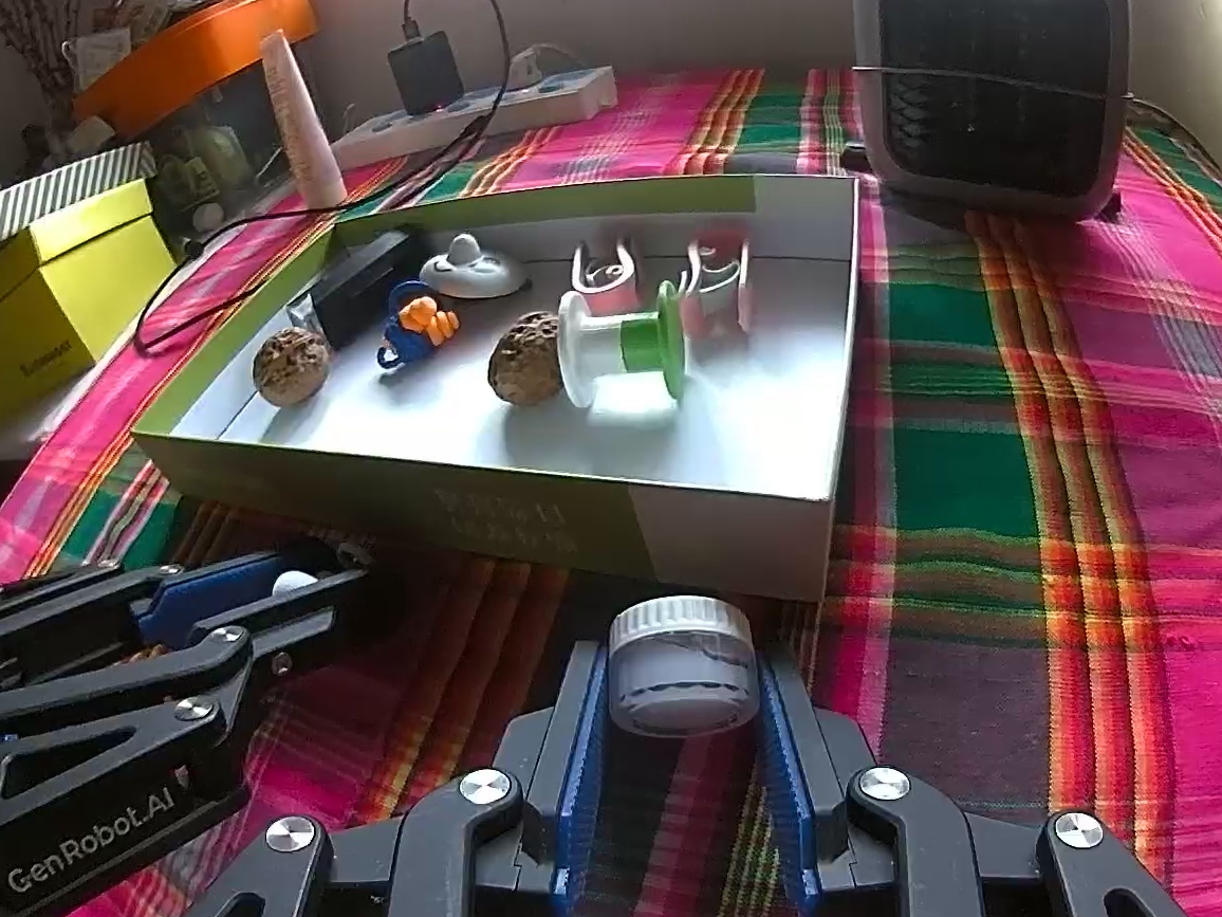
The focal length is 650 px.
Give me the depth of the jar. In inches, please. Answer in JSON.

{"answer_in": 4.2}

Need the closer of the pink tube and the grey heater to the camera. Answer in JSON.

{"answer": "grey heater"}

How broad is the jar? In inches, please. Answer in JSON.

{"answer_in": 1.1}

Estimate how far from the lens the power strip is. In inches, please. Answer in JSON.

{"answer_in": 15.7}

